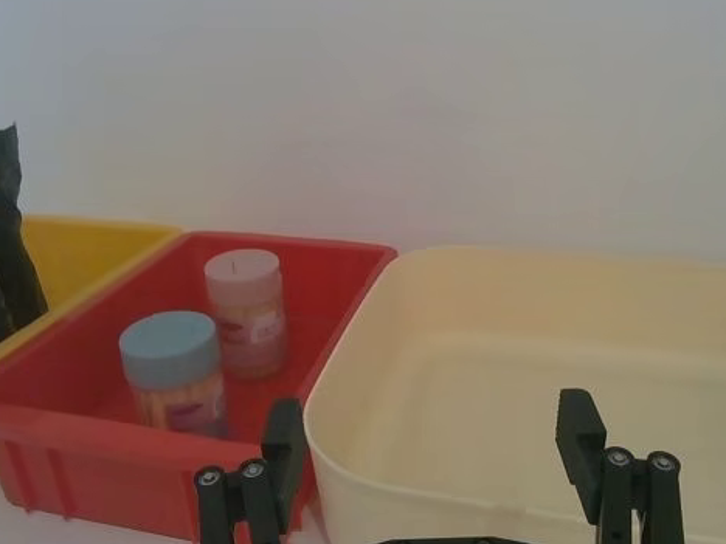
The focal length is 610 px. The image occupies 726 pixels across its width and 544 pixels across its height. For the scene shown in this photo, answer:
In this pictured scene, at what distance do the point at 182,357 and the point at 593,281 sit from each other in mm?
285

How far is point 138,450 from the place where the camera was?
276mm

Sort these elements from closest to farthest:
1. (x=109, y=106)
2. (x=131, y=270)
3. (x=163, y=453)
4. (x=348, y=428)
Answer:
(x=163, y=453) < (x=348, y=428) < (x=131, y=270) < (x=109, y=106)

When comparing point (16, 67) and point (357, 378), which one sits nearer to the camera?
point (357, 378)

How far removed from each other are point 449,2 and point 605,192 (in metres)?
0.19

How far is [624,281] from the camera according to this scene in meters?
0.43

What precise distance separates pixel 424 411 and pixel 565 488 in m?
0.10

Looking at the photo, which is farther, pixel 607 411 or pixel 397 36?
pixel 397 36

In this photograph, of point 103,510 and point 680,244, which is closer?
point 103,510

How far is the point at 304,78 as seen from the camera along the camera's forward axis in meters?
0.52

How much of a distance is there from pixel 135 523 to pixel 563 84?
1.316ft

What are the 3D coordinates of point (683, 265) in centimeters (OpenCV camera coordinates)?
(22.5, -0.4, 41.2)

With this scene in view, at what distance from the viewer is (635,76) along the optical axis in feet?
1.41

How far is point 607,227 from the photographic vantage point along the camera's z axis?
0.48 m

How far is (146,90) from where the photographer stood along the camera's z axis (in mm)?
568

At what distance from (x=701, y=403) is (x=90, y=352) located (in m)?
0.40

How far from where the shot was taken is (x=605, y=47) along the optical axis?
427 millimetres

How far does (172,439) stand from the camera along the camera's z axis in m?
0.28

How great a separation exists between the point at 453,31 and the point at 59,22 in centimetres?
35.8

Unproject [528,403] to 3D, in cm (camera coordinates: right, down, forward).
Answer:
(11.0, 8.8, 39.8)

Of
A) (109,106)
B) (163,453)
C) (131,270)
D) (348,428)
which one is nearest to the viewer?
(163,453)

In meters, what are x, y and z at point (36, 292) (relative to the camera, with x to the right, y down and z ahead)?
(-0.240, 0.015, 0.464)

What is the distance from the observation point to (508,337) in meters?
0.46
